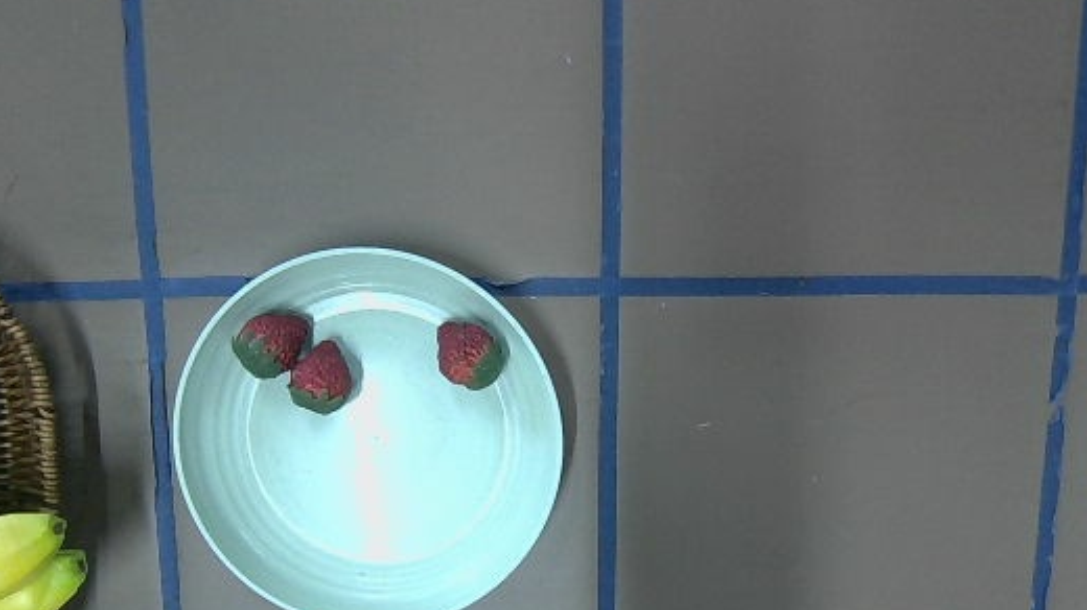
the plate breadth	20.0 cm
